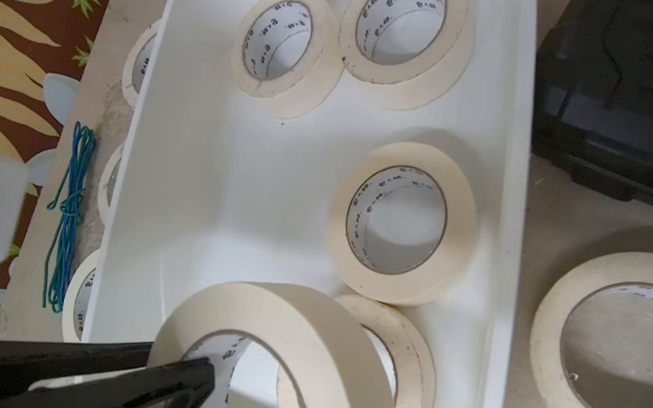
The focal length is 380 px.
Q: How much distance separates the camera from the surface at x=502, y=382?
A: 0.172 meters
Q: The surface at x=70, y=33 is how far from the surface at x=502, y=382?
A: 0.760 meters
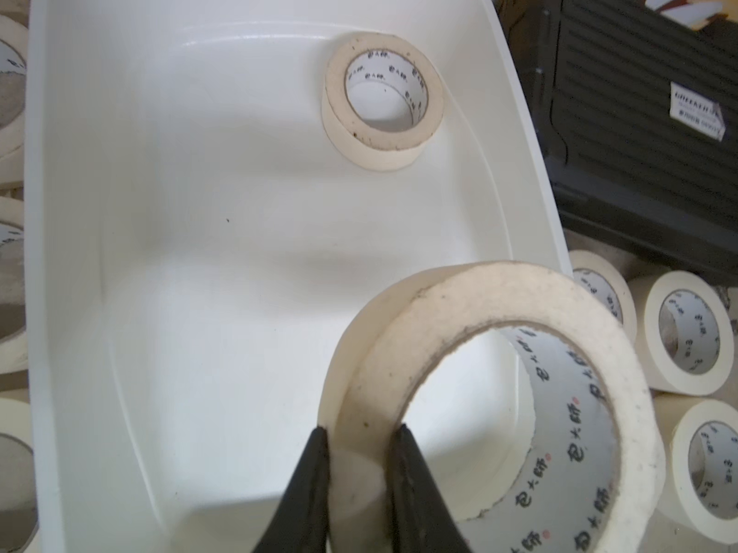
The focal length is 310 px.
Q: How much distance separates the camera from the surface at x=555, y=237?
A: 0.233 meters
Q: The surface at x=555, y=237 is how far from the surface at x=159, y=181?
A: 0.319 meters
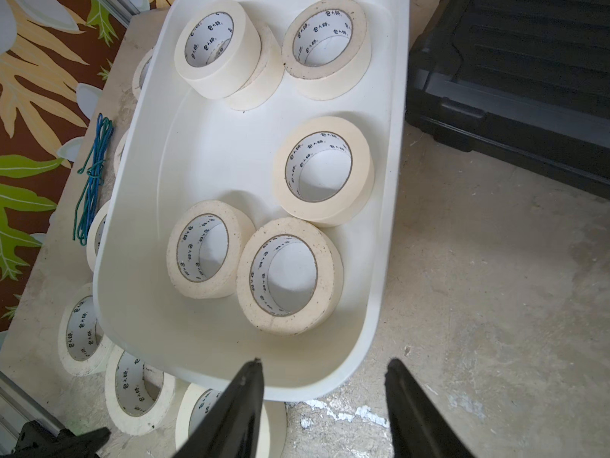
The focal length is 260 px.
Q: How much distance separates the camera from the surface at x=20, y=191?
A: 0.531 meters
Q: The surface at x=20, y=191 is how far from the surface at x=332, y=399?
A: 0.678 meters
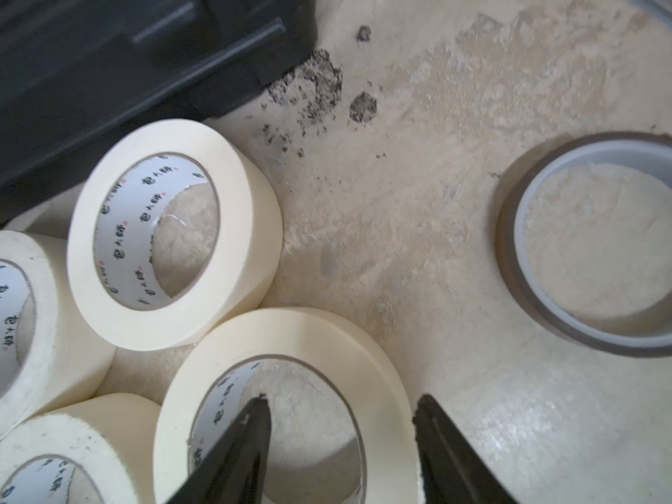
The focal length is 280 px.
Q: How much distance separates the camera from the surface at x=61, y=38?
A: 0.133 meters
Q: The surface at x=537, y=330 is how far from the surface at x=576, y=100?
A: 0.113 meters
